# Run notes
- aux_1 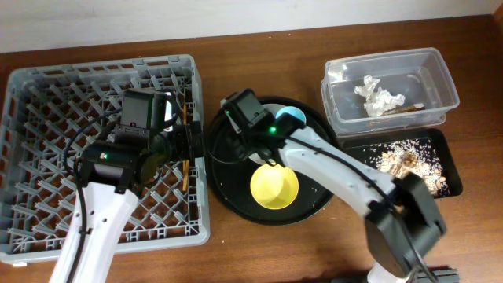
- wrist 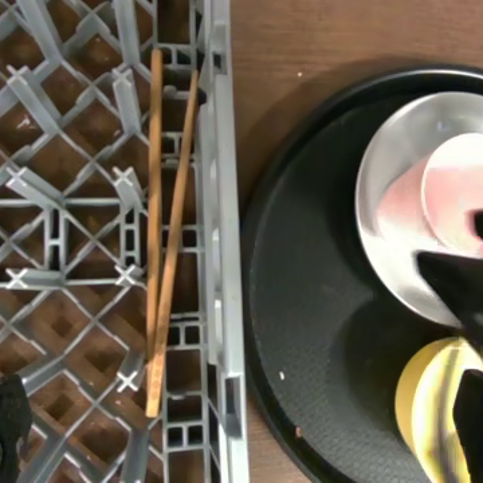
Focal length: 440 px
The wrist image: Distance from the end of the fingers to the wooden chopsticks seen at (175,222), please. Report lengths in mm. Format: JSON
{"value_mm": 216}
